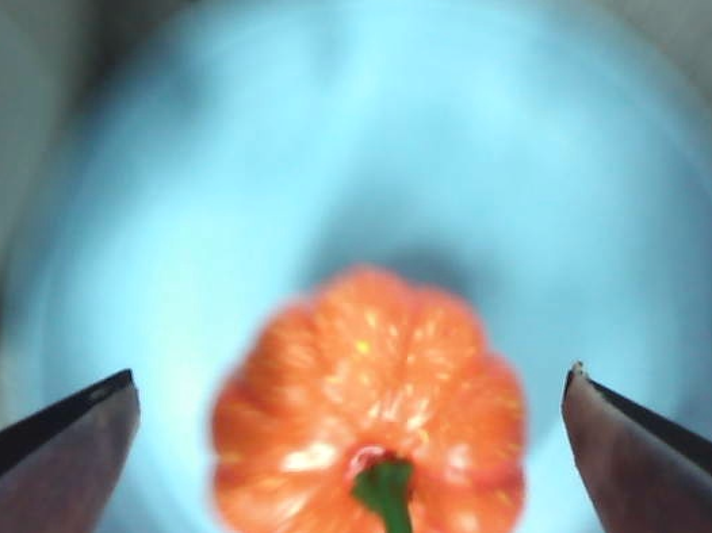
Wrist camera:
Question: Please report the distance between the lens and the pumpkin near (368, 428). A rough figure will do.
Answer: Roughly 13 cm

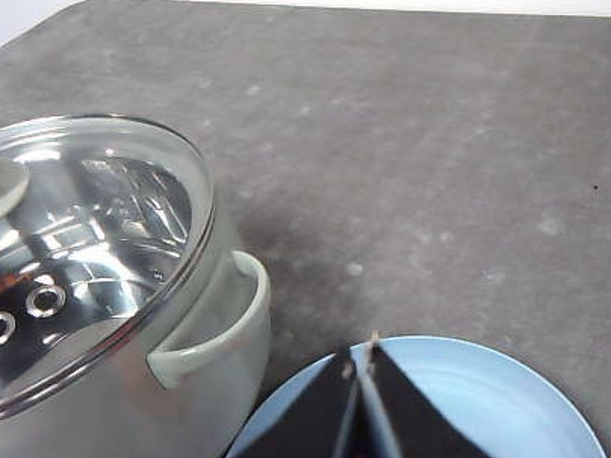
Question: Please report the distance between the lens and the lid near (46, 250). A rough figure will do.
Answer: Roughly 47 cm

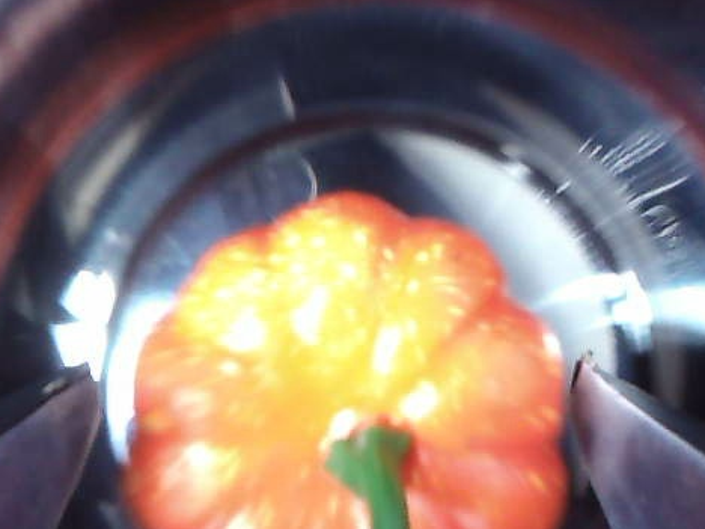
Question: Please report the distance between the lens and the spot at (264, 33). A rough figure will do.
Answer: Roughly 17 cm

